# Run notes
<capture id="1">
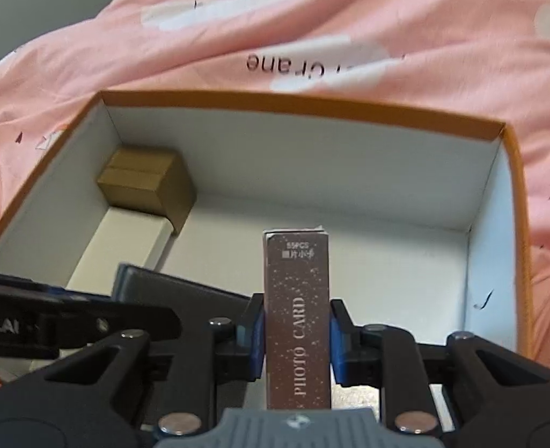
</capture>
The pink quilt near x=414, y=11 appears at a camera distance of 371 mm.
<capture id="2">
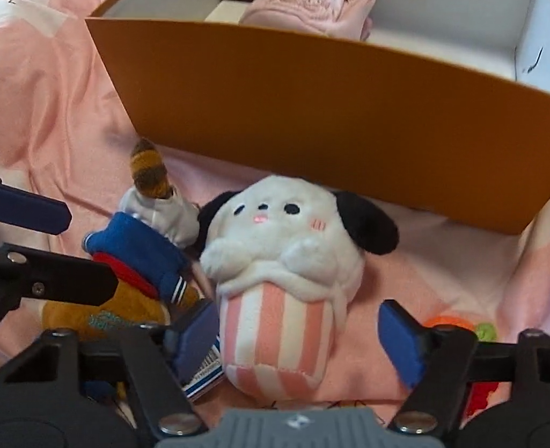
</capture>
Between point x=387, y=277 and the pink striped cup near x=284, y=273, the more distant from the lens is point x=387, y=277.
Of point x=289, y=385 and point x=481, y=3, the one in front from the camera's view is point x=289, y=385.
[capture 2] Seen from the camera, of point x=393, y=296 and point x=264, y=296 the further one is point x=393, y=296.
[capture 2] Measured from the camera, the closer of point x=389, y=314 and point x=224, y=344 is point x=389, y=314.
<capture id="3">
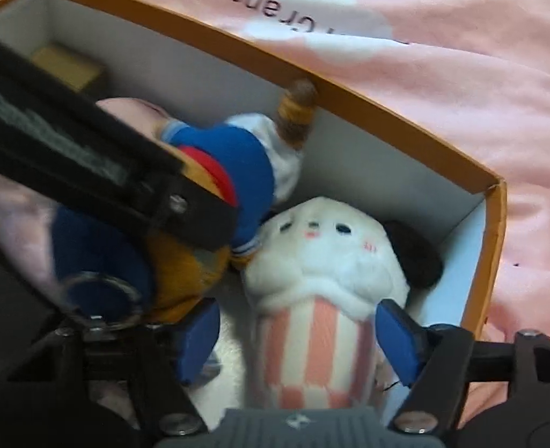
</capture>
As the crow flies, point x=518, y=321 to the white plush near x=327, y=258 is 152 mm.
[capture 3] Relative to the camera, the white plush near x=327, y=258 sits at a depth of 173 mm.
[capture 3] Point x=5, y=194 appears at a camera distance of 170 mm.
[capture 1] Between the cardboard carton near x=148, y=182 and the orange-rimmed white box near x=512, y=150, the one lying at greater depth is the cardboard carton.
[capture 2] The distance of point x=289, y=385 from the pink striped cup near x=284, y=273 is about 50 mm.
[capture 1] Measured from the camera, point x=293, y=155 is 280 mm away.
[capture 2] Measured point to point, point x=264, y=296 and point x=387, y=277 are 87 mm apart.
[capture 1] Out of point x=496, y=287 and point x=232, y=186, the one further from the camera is point x=232, y=186.
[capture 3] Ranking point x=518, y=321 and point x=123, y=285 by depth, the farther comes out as point x=518, y=321.
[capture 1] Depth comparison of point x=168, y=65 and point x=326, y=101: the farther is point x=168, y=65.
